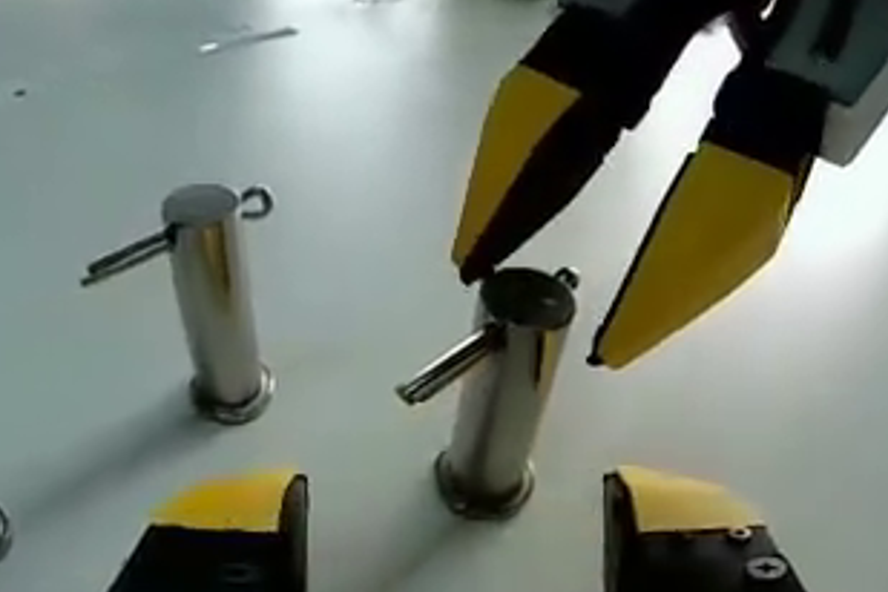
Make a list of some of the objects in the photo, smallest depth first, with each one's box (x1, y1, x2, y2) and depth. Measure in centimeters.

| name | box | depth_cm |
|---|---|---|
| metal cylinder with pin | [397, 267, 578, 520] | 11.7 |
| metal cylinder with pin | [83, 184, 276, 425] | 13.0 |

